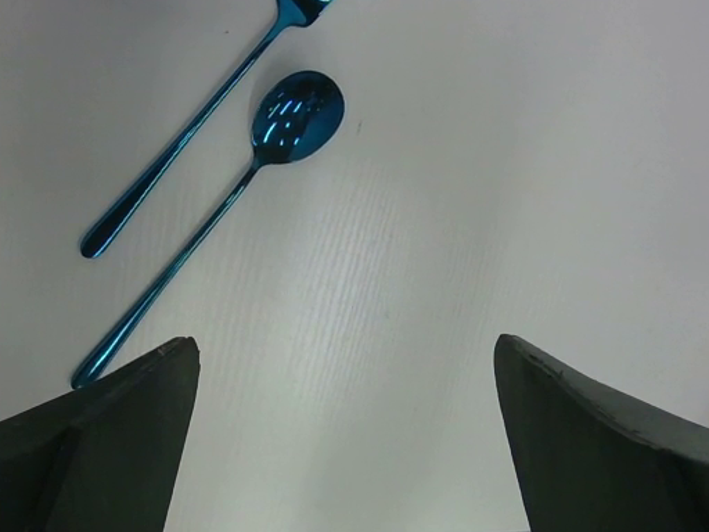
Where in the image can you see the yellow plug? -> Not in the image
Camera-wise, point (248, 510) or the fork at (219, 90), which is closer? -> fork at (219, 90)
